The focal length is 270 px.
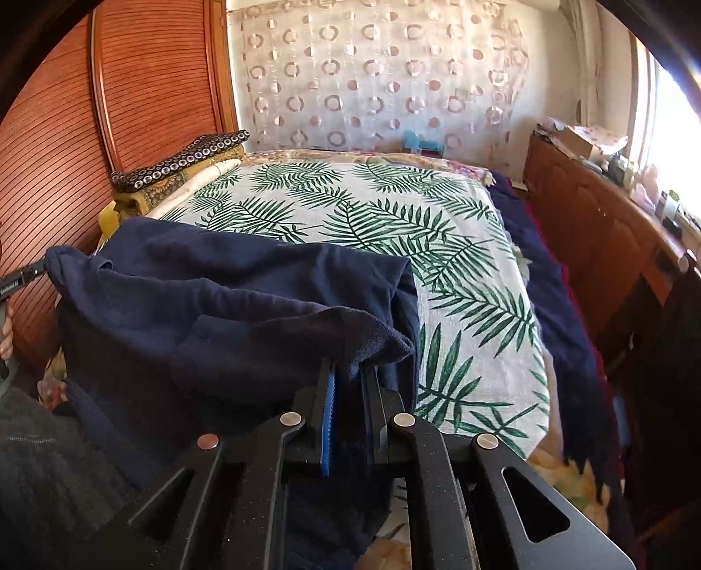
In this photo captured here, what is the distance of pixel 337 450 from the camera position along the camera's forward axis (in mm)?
102

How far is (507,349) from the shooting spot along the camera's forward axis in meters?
0.195

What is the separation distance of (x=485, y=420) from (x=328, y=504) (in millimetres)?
122

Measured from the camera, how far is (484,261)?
0.272 metres

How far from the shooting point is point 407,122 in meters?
1.706

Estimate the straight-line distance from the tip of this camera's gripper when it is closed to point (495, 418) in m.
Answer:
0.114

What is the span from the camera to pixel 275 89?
165.7 centimetres

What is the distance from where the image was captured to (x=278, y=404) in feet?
0.387

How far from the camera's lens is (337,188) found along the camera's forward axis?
16.01 inches

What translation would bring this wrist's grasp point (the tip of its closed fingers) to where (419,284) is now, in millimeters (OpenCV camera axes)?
(65, -50, 120)

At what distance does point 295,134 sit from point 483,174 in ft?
5.086

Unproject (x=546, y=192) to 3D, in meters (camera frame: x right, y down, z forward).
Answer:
(1.315, -0.713, 1.362)

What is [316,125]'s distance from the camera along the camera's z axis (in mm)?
1853

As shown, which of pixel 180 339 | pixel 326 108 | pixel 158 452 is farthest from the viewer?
pixel 326 108

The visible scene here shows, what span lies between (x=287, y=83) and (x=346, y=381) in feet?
7.702

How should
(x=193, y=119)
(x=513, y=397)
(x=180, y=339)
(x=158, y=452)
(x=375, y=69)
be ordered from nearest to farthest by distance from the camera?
(x=158, y=452)
(x=180, y=339)
(x=513, y=397)
(x=193, y=119)
(x=375, y=69)

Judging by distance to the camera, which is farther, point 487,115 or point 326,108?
point 326,108

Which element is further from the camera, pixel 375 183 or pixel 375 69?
pixel 375 69

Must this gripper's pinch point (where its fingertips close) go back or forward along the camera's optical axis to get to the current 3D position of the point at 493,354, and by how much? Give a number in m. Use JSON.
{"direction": "forward", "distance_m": 0.063}

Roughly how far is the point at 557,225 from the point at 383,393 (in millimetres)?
1764

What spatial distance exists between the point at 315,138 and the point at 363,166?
1827 mm

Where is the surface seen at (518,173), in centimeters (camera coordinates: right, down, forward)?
(134.3, -99.5, 168.5)

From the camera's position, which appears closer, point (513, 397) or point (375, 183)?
point (513, 397)

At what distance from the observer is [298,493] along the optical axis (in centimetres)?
9.2

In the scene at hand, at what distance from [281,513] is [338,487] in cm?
6.0

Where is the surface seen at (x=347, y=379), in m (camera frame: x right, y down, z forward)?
(-0.001, 0.033, 0.110)

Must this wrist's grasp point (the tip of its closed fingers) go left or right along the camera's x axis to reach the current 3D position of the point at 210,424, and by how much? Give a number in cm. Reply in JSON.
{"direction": "left", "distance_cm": 7.1}
